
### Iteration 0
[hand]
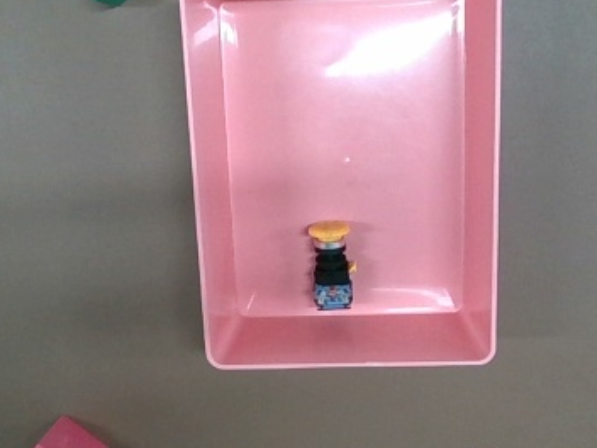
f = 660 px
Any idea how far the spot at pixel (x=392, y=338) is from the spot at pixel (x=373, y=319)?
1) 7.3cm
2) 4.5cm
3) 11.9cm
2)

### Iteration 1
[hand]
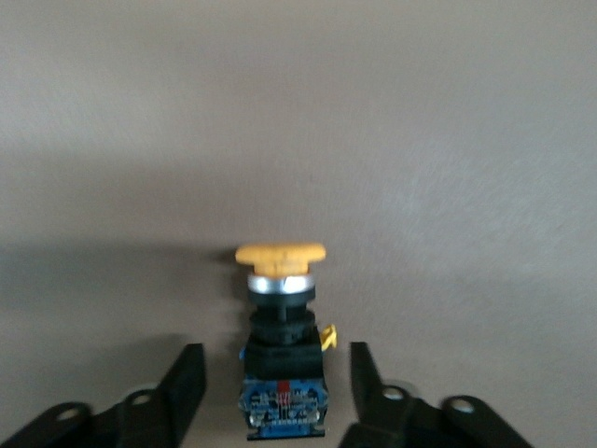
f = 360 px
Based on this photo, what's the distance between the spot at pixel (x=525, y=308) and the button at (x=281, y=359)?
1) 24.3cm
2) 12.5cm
2)
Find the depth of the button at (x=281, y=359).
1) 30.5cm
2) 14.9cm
2)

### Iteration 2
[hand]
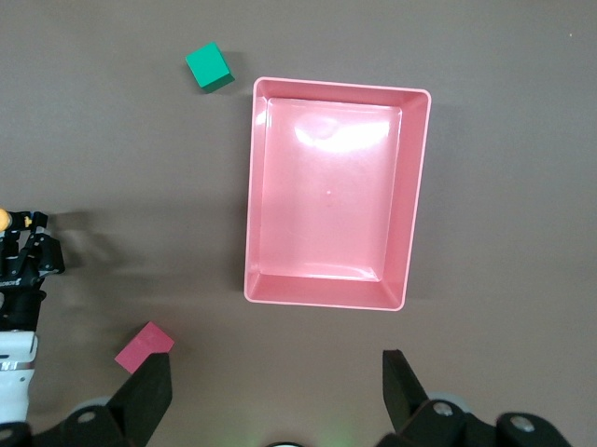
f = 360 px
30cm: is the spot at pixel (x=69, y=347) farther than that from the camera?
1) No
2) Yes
2)
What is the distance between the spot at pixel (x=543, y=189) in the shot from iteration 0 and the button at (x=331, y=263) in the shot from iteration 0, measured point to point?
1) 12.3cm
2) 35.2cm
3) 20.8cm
3)
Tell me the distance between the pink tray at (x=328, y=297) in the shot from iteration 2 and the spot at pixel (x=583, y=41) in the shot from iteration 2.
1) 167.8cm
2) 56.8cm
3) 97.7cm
2)
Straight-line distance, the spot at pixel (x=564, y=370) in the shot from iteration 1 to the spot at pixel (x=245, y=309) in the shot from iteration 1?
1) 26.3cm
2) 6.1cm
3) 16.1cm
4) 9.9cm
3)
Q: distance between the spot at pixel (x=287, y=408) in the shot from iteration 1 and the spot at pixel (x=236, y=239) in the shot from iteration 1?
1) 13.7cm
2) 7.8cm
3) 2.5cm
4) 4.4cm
2)
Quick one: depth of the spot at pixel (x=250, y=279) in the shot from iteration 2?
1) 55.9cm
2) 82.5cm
1)
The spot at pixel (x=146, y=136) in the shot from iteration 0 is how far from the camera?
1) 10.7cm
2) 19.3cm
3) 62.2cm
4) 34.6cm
3)
